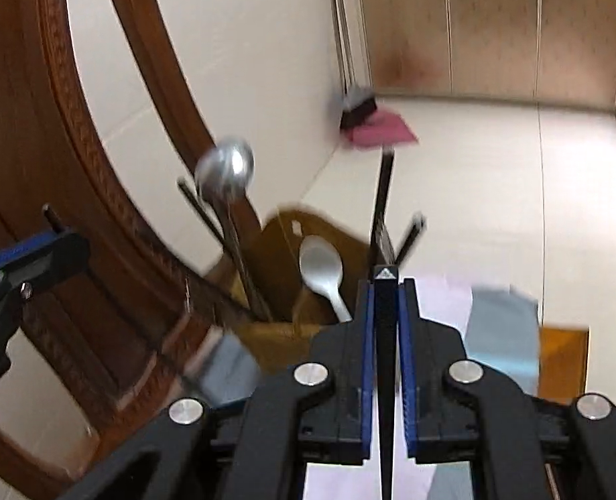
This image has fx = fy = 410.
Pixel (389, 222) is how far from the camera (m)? Approx. 1.20 meters.
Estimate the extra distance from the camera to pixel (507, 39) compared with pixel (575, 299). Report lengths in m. Approx. 0.50 meters.
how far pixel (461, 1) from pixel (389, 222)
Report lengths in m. Approx. 0.95 meters.
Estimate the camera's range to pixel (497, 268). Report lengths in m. Approx. 0.98 meters.
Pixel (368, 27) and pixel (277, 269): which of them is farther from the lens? Pixel (368, 27).
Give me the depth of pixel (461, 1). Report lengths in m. Approx. 1.32 meters.
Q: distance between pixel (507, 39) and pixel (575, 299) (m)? Approx. 1.10 meters.
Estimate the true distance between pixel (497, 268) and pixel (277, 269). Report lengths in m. Approx. 0.79 meters.
